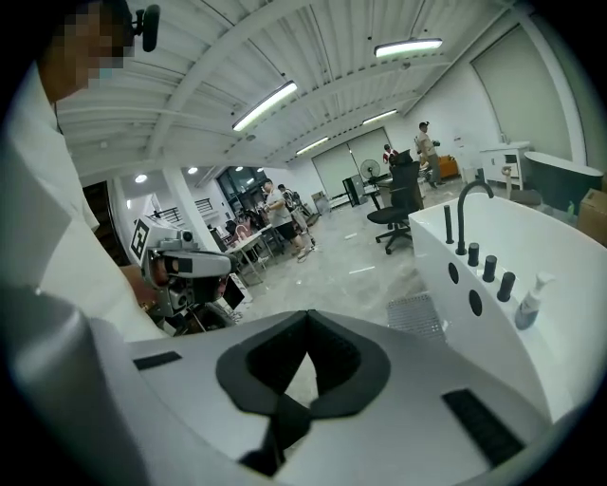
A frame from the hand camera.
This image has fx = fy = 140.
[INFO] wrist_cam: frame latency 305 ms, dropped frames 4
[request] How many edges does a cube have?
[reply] Twelve edges
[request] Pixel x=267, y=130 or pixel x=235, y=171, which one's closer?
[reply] pixel x=267, y=130
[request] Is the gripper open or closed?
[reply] The gripper looks closed, with the tips of its black fingers meeting.
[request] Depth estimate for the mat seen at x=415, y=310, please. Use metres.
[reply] 0.84
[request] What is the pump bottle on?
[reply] The pump bottle is on the rim of the white bathtub, next to the black knobs.
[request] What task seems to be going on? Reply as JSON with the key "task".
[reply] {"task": "unclear, perhaps moving or recording with a hand-held gripper near a bathtub"}
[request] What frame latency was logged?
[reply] The logged frame latency was 305 ms.
